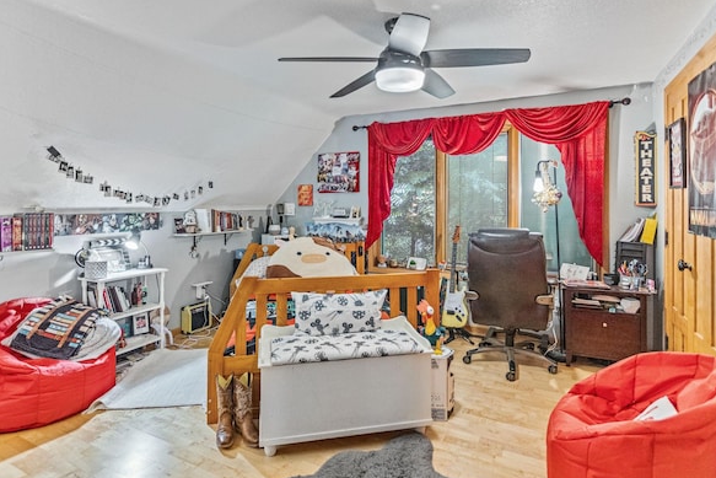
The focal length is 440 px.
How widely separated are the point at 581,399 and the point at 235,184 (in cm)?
377

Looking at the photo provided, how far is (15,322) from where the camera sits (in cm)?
287

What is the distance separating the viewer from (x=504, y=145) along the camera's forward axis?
4.35 m

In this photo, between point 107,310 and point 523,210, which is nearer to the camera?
point 107,310

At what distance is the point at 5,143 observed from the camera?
8.47 feet

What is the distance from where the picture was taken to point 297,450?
2310 millimetres

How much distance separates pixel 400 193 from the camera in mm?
4864

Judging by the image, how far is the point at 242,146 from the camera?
420cm

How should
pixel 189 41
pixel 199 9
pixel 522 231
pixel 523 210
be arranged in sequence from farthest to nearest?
pixel 523 210 > pixel 522 231 > pixel 189 41 > pixel 199 9

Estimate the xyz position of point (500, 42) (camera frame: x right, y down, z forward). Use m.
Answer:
(0.87, -1.20, 2.70)

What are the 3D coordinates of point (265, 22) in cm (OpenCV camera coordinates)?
(-50, -116, 235)

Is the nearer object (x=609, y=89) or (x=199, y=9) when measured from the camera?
(x=199, y=9)

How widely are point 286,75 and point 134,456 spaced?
263 cm

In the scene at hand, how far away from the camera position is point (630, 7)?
2298 millimetres

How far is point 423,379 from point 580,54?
238cm

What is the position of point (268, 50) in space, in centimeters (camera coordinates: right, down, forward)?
(-57, -119, 276)

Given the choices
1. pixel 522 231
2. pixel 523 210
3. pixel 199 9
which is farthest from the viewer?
pixel 523 210

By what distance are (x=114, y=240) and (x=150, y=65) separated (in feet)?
5.59

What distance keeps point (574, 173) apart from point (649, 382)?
241cm

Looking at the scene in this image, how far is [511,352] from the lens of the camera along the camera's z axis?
3477 mm

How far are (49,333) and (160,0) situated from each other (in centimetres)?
214

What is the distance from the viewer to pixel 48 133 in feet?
8.88
